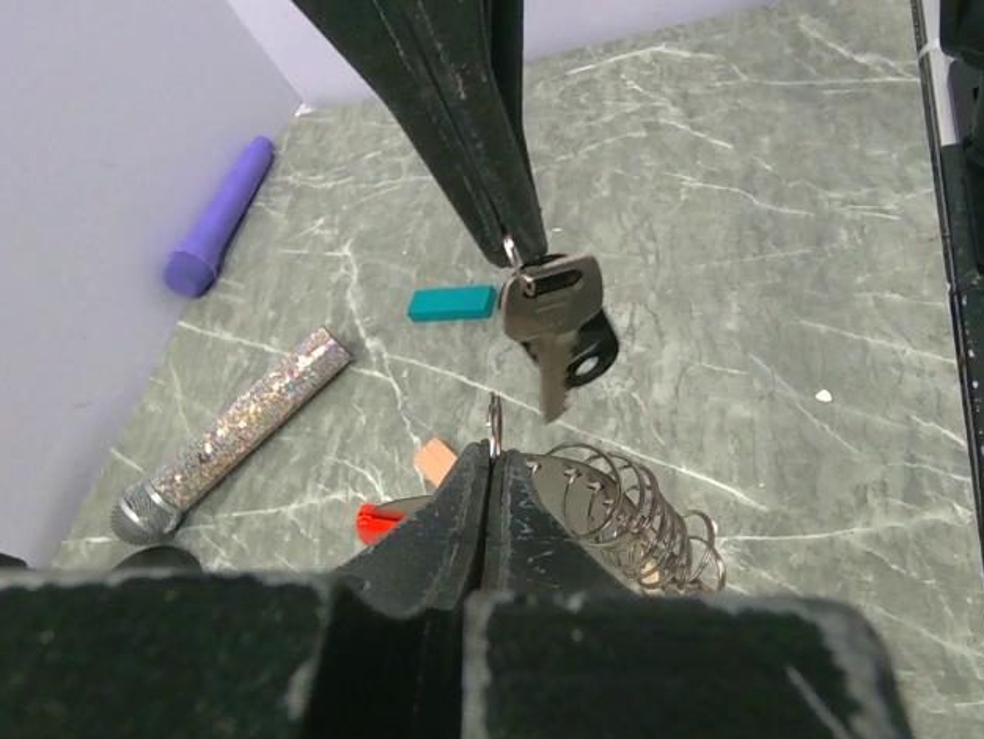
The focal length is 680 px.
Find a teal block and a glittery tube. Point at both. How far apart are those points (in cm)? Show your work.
Teal block: pixel (453, 302), depth ≈ 56.3 cm
Glittery tube: pixel (238, 425), depth ≈ 55.2 cm
Difference in the image plane ≈ 20.2 cm
Depth difference = 56.3 - 55.2 = 1.1 cm
Distance = √(difference in the image plane² + depth difference²) = √(20.2² + 1.1²) = 20.2 cm
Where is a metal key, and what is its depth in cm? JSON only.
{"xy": [549, 323], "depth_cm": 15.3}
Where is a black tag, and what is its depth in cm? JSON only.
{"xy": [593, 356], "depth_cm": 16.8}
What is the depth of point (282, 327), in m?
0.650
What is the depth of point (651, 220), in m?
0.543
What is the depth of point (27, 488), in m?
0.596
